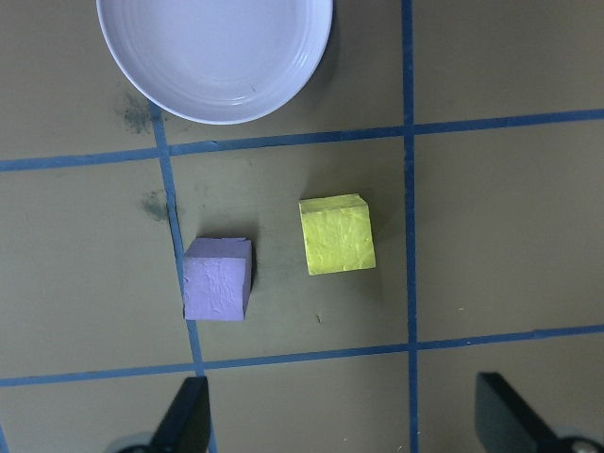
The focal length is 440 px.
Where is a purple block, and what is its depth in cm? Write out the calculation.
Location: (217, 263)
Edge pixels: (216, 319), (218, 239)
Span in pixels = sqrt((218 - 216)**2 + (319 - 239)**2) = 80 px
Actual span ~ 7.8 cm
Distance = focal length * actual span / span in pixels = 440 * 7.8 / 80 = 42.9 cm
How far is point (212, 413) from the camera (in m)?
0.504
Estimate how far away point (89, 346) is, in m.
0.475
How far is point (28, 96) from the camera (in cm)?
40.6
